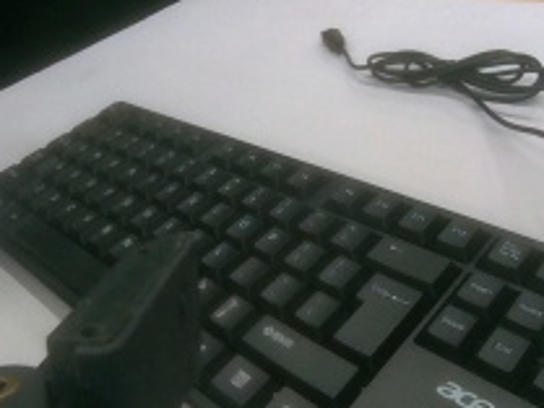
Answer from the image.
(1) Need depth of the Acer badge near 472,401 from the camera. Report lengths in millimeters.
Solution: About 167 mm.
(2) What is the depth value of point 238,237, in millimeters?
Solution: It's about 255 mm away.
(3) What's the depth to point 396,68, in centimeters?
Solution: It's about 38.7 cm away.
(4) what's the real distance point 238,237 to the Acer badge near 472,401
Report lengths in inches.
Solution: I'd say 4.9 in.
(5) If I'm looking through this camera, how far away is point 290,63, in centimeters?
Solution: About 44.7 cm.
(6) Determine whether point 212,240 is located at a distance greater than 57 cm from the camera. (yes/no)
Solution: no
